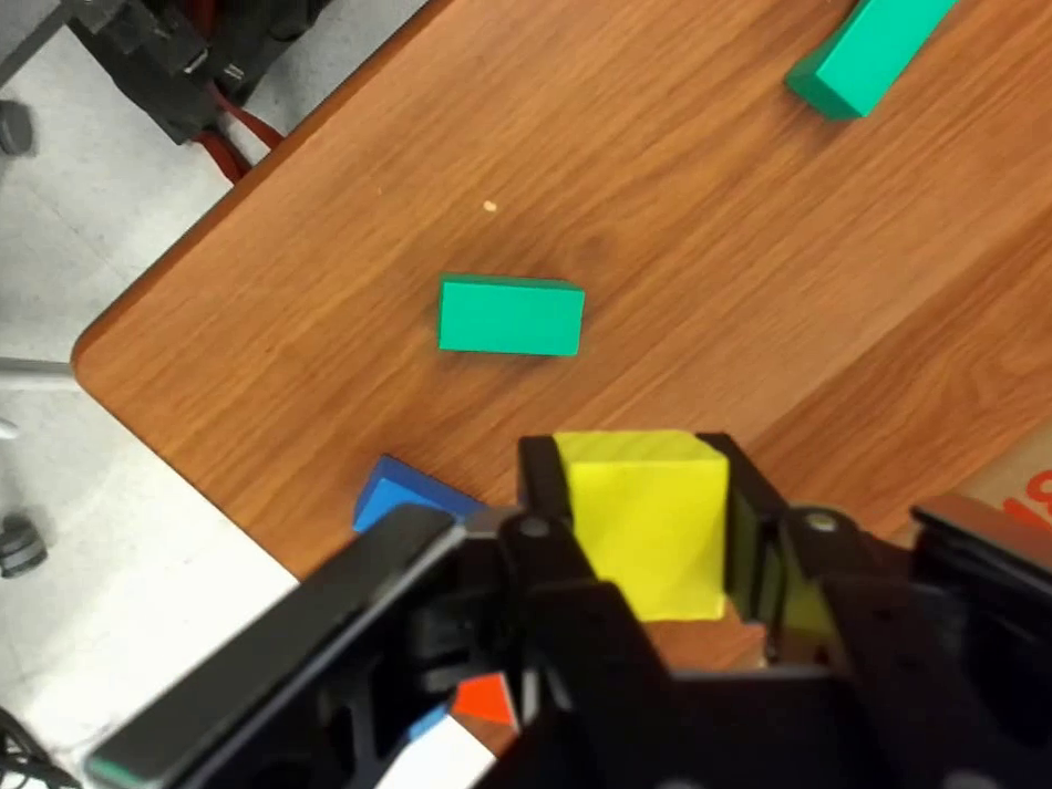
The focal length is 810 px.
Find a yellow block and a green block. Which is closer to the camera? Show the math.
Yellow block: pixel (646, 477), depth ~ 14.6 cm
Green block: pixel (507, 313), depth ~ 34.0 cm
Depths: 14.6 < 34.0
Answer: yellow block
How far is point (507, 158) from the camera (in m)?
0.349
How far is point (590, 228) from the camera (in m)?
0.360
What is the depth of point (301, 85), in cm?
102.1
